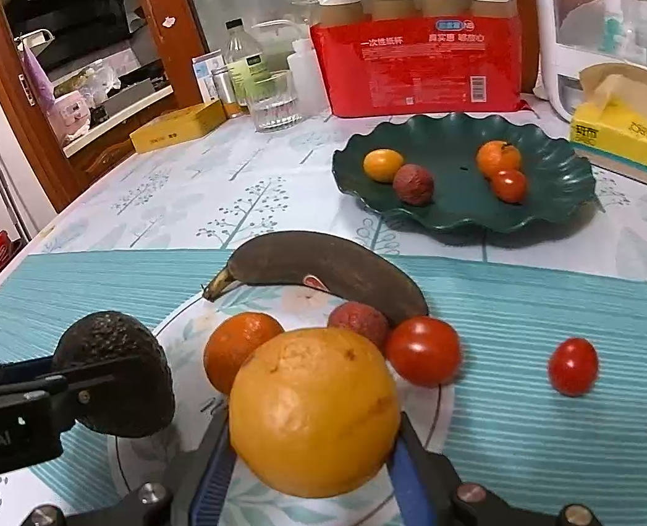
quick q: the green leaf dish at (463, 206) farther from cam than the yellow-orange citrus fruit at (313, 411)?
yes
Say the depth of the yellow box at (179, 127). Round it.
65 cm
Of the brown banana at (327, 271) and the cherry tomato at (573, 366), which lies nearer to the camera?
the cherry tomato
Range to the surface at (456, 426)? Round it.
16 cm
